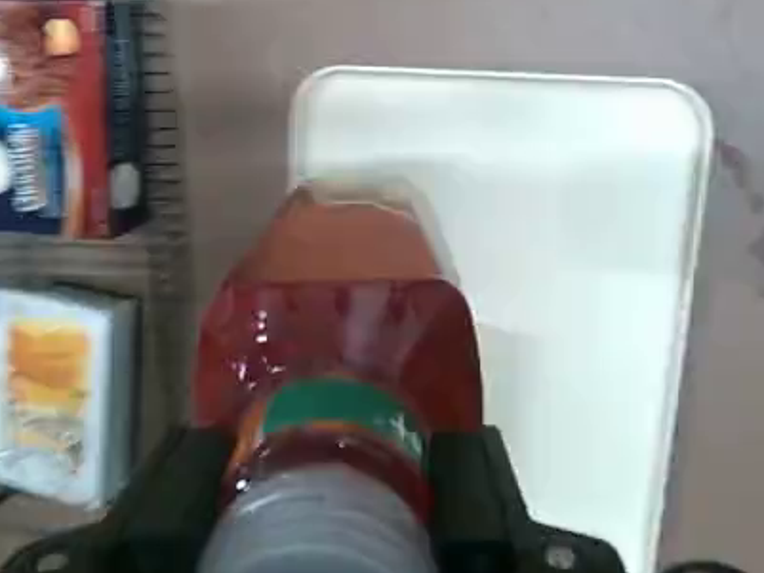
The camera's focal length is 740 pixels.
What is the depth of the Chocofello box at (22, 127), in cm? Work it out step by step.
Physical size ≈ 15.1 cm
Edge pixels: (19, 1), (25, 231)
Size in the image = √((25 − 19)² + (231 − 1)²) = 230 px
Depth = focal length × physical size / size in the image = 740 × 15.1 / 230 = 48.6 cm
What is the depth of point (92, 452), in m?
0.53
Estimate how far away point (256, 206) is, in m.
0.52
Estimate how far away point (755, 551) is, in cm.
49.9
